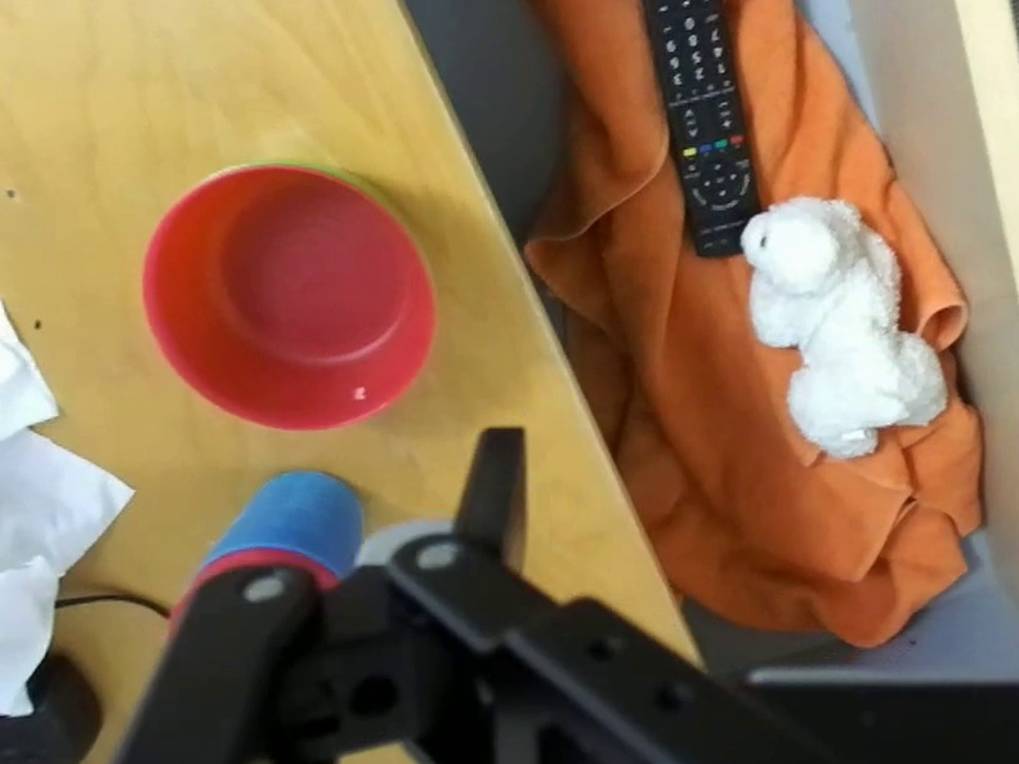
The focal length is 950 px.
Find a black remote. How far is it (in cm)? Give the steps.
Location: (697, 89)
Edge pixels: (661, 95), (738, 82)
Span in the image = √((738 − 661)² + (95 − 82)²) = 78 px
Physical span ≈ 5.1 cm
Distance = focal length × physical span / span in the image = 950 × 5.1 / 78 = 62.1 cm
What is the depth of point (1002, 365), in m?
0.603
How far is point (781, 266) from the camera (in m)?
0.603
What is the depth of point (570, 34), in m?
0.591
